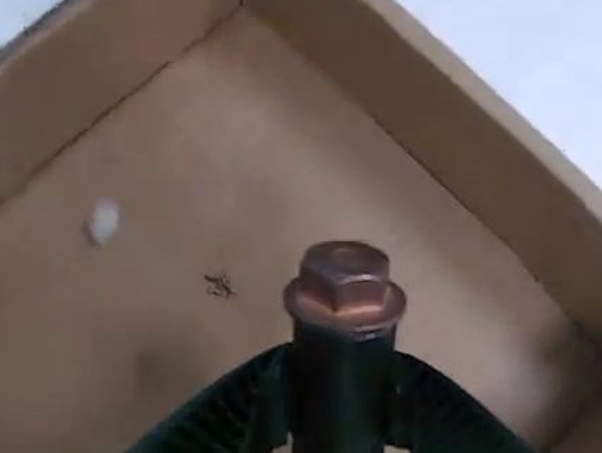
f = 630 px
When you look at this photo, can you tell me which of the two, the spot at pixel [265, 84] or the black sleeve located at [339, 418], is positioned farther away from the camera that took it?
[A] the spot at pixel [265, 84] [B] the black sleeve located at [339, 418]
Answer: A
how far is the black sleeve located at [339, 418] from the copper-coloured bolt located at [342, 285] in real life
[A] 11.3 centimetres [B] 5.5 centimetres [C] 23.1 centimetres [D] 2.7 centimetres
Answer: D
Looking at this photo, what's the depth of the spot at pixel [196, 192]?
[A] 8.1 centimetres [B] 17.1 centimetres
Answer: B
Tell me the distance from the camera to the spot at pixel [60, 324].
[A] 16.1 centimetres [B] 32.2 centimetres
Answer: A
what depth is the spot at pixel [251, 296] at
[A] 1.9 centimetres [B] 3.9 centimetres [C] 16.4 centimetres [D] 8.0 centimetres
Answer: C
